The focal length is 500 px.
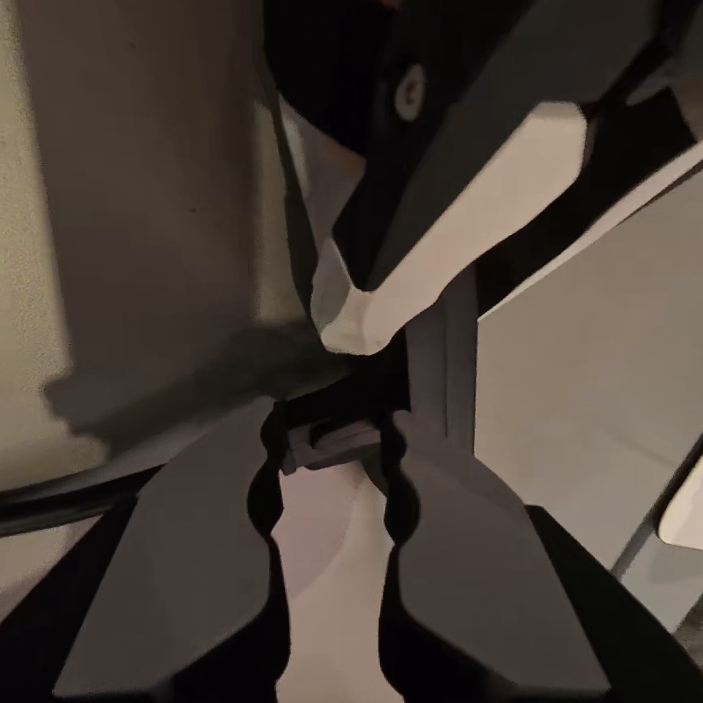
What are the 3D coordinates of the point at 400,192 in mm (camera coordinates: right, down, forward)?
(6, -20, 71)

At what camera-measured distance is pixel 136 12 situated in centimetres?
12.0

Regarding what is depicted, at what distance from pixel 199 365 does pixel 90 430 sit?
0.035 meters

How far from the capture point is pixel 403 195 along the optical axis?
0.071 metres

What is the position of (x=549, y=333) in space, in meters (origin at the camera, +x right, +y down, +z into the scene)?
(0.081, -0.004, 0.213)

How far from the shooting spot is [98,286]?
0.425ft

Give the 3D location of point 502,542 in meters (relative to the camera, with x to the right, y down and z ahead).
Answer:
(0.025, 0.033, 0.081)

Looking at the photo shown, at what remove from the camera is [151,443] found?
0.480ft

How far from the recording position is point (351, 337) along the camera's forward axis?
123 millimetres

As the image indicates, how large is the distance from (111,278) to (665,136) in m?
0.123

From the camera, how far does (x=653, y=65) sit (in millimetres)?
71

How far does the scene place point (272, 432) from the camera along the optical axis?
11.7cm

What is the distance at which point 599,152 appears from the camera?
108 mm

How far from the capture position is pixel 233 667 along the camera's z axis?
0.061 m
